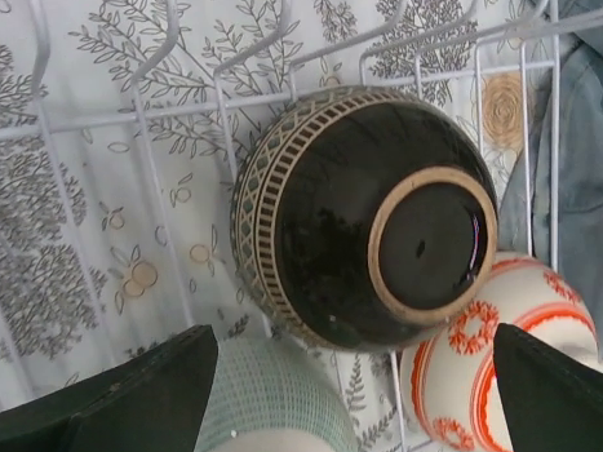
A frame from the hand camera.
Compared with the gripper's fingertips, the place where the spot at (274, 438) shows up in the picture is lower.
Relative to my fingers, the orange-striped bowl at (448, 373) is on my right.
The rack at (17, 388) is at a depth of 20.3 centimeters.
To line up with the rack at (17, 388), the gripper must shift left.
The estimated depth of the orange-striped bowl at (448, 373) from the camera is 23.5 centimeters.
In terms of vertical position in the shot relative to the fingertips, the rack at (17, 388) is further down.
